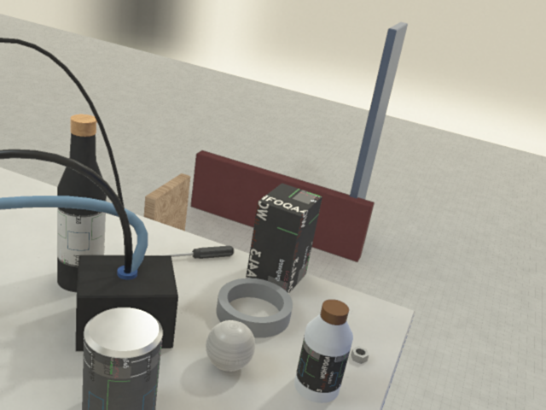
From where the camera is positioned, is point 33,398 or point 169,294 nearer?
point 33,398

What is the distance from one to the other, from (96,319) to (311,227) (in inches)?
14.65

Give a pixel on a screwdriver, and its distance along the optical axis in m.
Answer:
(206, 252), 0.936 m

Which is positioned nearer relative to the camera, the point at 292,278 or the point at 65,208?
the point at 65,208

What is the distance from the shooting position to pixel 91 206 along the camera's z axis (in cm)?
72.7

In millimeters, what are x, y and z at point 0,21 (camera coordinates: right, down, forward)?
(-2607, -1750, 5960)

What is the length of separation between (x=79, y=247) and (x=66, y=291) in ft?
0.234

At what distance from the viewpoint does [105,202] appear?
735 millimetres

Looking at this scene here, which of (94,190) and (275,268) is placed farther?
(275,268)

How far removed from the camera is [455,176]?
4125 mm

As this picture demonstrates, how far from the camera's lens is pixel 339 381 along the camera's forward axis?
2.309 feet

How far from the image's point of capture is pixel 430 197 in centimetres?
373.7

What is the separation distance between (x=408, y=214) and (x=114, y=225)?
267.8cm

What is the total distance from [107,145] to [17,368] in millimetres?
263

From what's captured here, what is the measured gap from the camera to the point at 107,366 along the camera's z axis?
57.5 cm

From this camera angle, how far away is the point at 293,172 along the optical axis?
375.4 centimetres

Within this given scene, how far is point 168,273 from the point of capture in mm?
752

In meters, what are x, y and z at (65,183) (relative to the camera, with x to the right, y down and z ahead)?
(-0.254, -0.027, 0.762)
